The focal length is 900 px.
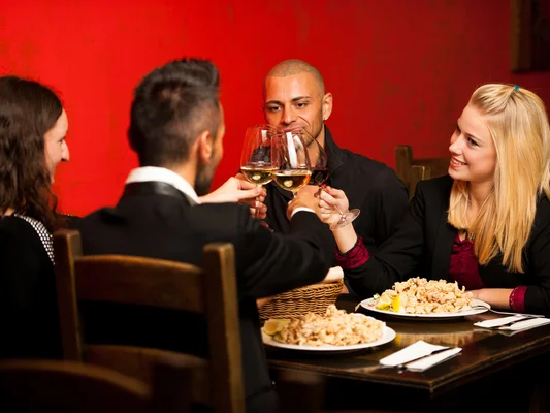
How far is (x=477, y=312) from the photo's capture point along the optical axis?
232 centimetres

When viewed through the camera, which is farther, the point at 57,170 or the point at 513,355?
the point at 57,170

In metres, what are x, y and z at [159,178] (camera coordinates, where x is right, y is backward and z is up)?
(-0.23, -1.76, 0.06)

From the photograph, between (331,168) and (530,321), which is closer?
(530,321)

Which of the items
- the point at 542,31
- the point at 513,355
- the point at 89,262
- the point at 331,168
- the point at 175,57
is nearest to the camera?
the point at 89,262

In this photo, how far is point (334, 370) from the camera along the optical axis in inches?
73.0

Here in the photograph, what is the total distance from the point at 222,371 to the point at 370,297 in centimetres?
117

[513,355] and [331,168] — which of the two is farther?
[331,168]

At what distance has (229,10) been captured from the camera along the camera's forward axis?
13.8 feet

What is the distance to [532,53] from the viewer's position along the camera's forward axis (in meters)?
4.83

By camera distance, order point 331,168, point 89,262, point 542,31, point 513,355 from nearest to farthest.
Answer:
1. point 89,262
2. point 513,355
3. point 331,168
4. point 542,31

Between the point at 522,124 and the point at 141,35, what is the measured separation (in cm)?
175

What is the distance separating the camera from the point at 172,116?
1795 millimetres

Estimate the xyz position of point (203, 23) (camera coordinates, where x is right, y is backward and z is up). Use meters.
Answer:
(-0.32, -4.06, 0.82)

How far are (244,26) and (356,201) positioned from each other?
1.36 m

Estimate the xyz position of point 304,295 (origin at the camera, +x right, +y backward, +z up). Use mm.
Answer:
(69, -2096, -207)

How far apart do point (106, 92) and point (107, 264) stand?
218 cm

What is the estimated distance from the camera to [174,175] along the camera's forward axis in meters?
1.77

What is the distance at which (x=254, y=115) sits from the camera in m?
4.35

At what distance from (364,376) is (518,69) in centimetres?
343

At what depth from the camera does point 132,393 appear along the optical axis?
1.09m

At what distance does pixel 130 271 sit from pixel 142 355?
0.16 metres

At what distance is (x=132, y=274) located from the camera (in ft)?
5.22
